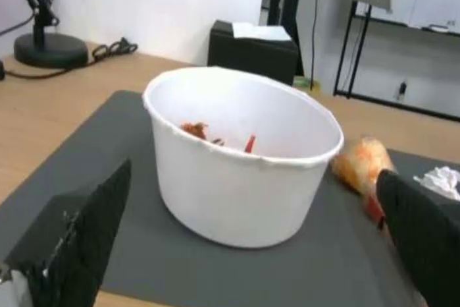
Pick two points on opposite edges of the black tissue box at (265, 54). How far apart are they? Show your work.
Actual size ~ 19.7 cm
Edges: (209, 42), (296, 62)
Size in pixels = sqrt((296 - 209)**2 + (62 - 42)**2) = 89 px
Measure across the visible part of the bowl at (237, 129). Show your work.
Actual size ~ 21.7 cm
Edges: (189, 227), (264, 77)
Size in pixels = sqrt((264 - 189)**2 + (227 - 77)**2) = 168 px
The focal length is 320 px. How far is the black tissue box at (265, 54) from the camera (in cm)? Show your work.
Depth = focal length * actual size / size in pixels = 320 * 19.7 / 89 = 70.8 cm
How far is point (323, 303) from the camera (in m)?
0.315
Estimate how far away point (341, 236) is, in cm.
39.7
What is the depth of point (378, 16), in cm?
255.6
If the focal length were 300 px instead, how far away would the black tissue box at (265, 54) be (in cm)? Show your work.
Depth = focal length * actual size / size in pixels = 300 * 19.7 / 89 = 66.4 cm
